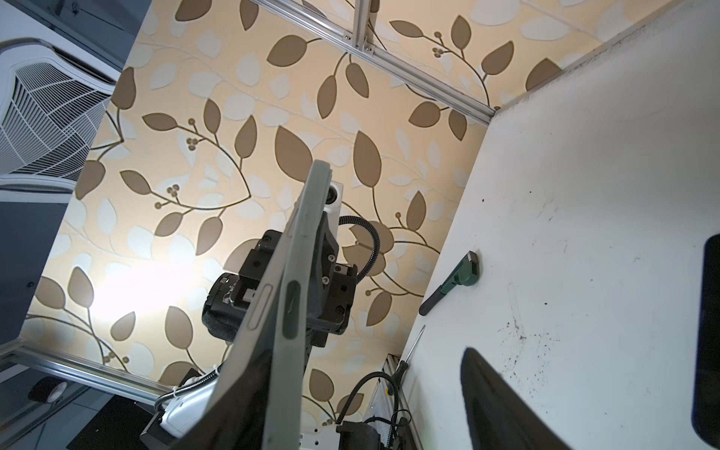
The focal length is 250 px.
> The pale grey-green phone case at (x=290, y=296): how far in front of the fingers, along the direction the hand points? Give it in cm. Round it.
About 1 cm, forward only.
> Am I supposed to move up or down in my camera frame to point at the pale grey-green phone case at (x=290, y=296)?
Should be up.
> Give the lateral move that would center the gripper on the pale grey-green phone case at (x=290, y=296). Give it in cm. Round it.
Roughly 3 cm left for the pale grey-green phone case at (x=290, y=296).
